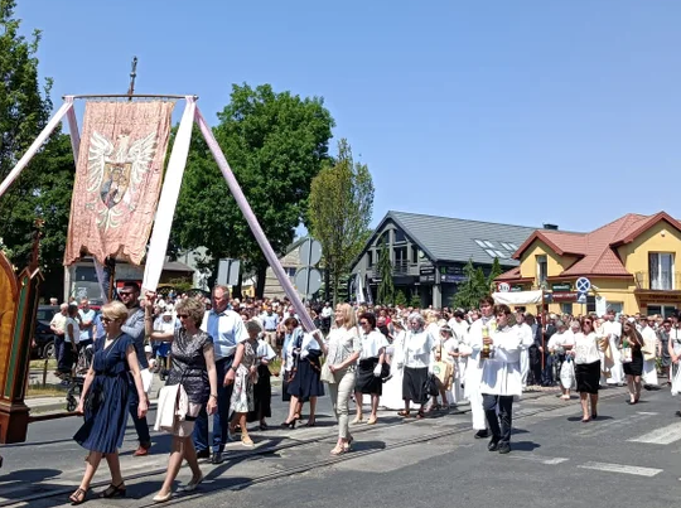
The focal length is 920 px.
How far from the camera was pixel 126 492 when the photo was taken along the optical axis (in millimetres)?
8519

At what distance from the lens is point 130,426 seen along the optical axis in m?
12.9

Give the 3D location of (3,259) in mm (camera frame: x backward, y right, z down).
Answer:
(-8592, -3193, 48)

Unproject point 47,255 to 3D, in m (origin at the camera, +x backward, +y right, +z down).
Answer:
(-46.72, -15.07, 0.06)

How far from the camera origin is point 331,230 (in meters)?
48.7

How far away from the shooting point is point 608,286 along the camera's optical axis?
181ft

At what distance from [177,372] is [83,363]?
724 cm

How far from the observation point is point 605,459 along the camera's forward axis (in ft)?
36.9

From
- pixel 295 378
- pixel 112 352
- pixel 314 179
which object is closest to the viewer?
pixel 112 352

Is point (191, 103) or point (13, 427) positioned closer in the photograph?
point (13, 427)

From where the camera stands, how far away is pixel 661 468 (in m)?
10.7

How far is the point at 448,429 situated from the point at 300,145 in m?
43.1

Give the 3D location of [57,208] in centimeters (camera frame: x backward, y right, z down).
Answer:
(-4632, -1446, -232)

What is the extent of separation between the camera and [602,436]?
44.1ft

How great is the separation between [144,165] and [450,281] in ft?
181

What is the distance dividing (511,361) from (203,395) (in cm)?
476

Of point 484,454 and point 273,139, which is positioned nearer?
point 484,454

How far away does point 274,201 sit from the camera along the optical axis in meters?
55.4

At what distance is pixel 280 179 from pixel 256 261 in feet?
18.1

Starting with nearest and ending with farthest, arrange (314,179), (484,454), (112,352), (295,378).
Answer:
(112,352), (484,454), (295,378), (314,179)

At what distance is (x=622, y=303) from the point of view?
2164 inches

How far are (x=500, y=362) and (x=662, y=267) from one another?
46.1m
